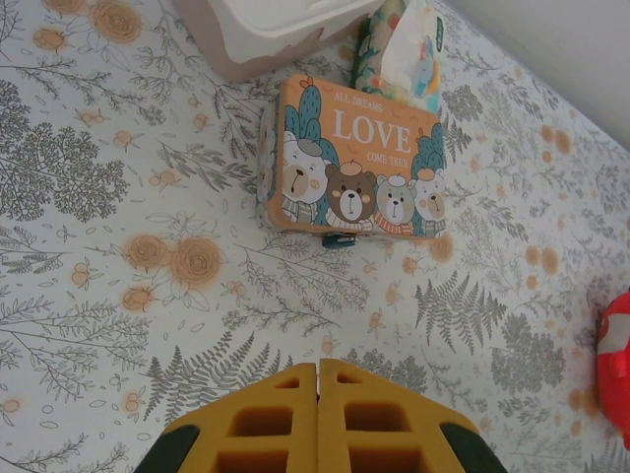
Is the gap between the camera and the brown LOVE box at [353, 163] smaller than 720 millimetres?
Yes.
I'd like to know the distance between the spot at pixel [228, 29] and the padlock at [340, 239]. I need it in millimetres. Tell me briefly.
The distance of the spot at pixel [228, 29] from the padlock at [340, 239] is about 204 millimetres.
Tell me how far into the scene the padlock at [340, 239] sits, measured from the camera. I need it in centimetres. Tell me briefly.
Relative to the camera, the padlock at [340, 239] sits at a depth of 37.6 centimetres.
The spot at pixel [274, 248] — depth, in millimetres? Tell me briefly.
The distance from the camera to the spot at pixel [274, 248] is 377 millimetres.
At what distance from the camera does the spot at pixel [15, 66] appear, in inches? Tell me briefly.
Looking through the camera, the spot at pixel [15, 66] is about 11.8 inches away.
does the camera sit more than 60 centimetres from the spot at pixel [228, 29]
No.
